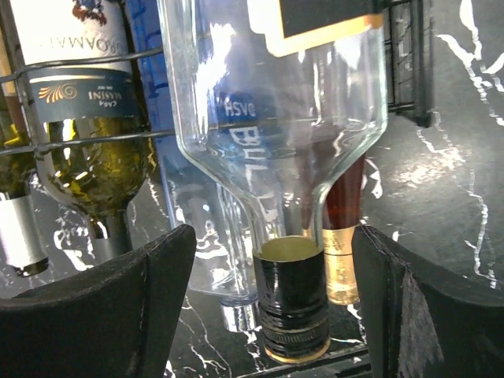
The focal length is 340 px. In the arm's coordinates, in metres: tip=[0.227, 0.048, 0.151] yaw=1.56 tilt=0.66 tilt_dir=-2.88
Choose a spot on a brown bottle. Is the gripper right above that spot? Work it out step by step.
Brown bottle: pixel (341, 208)
Spot straight below the gripper: (274, 232)
Error right in the picture ≈ 0.025 m
Error up in the picture ≈ -0.013 m (measured parallel to the ground, though from here the point appears above the landing spot)
Picture right, in the arm's axes = (cos(yaw), sin(yaw)) = (cos(1.56), sin(1.56)) = (0.011, 1.000)
Picture up, in the arm's axes = (-sin(yaw), cos(yaw)) = (-1.000, 0.011)
Move = error right · picture right + error up · picture up = 0.025 · (0.011, 1.000) + (-0.013) · (-1.000, 0.011) = (0.013, 0.025) m
Goal = tip + move = (0.227, 0.048) + (0.013, 0.025) = (0.240, 0.073) m
Distance to move = √(0.013² + 0.025²) = 0.028 m
Lined up (within 0.02 m)? 0.028 ≥ 0.02, so no
